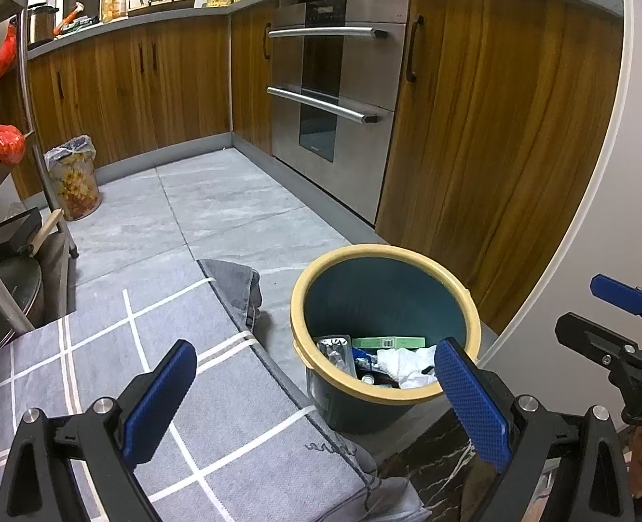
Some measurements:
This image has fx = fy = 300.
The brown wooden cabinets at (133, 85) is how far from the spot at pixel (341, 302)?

52.4 inches.

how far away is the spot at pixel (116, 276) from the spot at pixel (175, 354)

33.1 inches.

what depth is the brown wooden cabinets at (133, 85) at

38.4 inches.

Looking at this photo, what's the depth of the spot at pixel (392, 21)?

18.5 inches.

